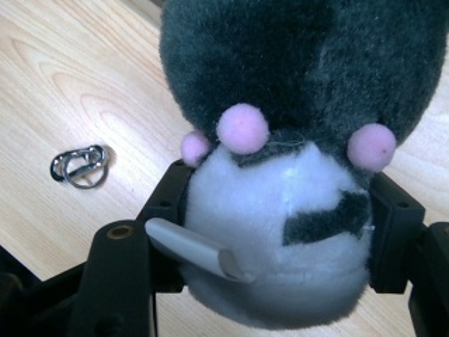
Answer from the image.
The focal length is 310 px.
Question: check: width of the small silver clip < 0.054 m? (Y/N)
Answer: Y

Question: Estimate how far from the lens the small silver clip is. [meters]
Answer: Somewhere near 0.229 m.

